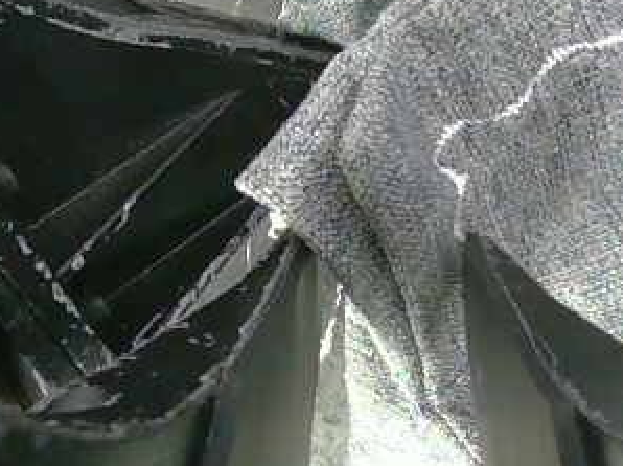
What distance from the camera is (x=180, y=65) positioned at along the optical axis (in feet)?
0.46

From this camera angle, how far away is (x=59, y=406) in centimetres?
7.9

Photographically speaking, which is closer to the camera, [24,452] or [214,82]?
[24,452]

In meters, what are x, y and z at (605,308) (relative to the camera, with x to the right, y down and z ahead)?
(0.057, 0.015, 0.157)

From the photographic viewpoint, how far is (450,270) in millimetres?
149

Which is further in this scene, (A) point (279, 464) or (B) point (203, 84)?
(B) point (203, 84)

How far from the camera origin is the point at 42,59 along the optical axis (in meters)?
0.12

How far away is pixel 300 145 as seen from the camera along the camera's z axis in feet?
0.44

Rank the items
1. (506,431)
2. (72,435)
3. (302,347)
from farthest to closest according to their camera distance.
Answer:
(302,347) → (506,431) → (72,435)

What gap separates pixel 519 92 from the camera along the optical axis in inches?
5.57

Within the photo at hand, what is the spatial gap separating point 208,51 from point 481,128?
1.96 inches

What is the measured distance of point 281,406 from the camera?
0.371ft

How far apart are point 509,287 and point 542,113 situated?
46 millimetres

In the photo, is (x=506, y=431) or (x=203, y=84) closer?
(x=506, y=431)

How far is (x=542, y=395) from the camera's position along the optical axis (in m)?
0.08

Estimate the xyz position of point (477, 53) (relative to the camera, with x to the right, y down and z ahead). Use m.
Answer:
(0.029, -0.031, 0.137)

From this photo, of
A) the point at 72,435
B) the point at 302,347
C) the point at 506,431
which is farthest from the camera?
the point at 302,347

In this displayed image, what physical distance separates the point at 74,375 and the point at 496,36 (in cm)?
8.9

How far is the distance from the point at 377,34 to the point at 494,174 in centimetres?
3.4

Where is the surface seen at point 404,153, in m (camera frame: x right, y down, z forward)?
(0.016, -0.013, 0.136)

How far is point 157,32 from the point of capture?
13.3 centimetres

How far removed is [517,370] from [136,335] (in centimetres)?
8.1
